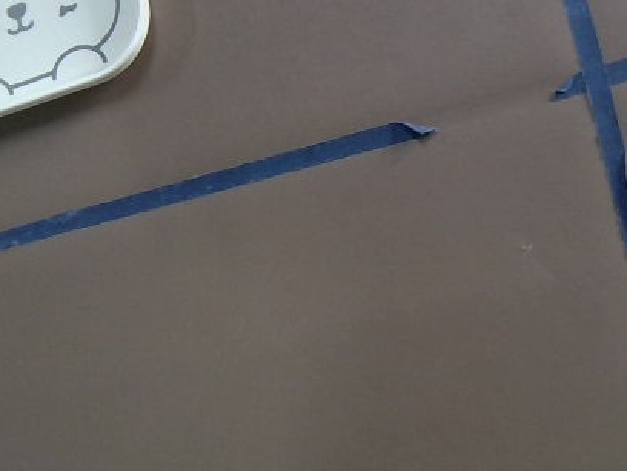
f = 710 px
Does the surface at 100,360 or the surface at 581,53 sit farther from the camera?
The surface at 100,360.
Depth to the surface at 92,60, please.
14 inches.
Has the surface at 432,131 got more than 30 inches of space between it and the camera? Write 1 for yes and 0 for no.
0
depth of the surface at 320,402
13 inches.
